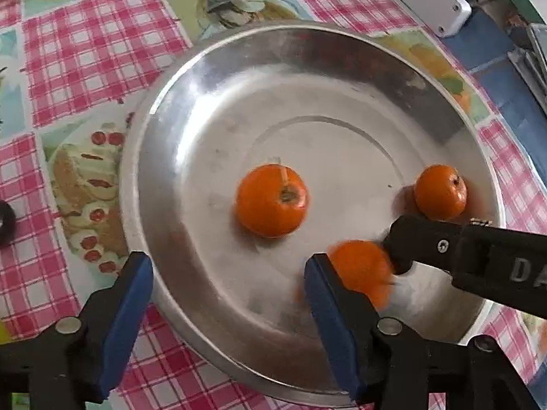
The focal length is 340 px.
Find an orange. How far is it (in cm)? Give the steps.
Position in the image: (273, 197)
Edge pixels: (260, 235), (283, 165)
Span in pixels = √((283 − 260)² + (235 − 165)²) = 74 px
True span ≈ 3.6 cm
Depth = focal length × true span / span in pixels = 340 × 3.6 / 74 = 16.5 cm
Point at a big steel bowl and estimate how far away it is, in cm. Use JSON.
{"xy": [317, 99], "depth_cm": 22.7}
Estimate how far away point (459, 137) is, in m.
0.200
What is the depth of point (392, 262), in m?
0.156
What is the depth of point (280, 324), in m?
0.159
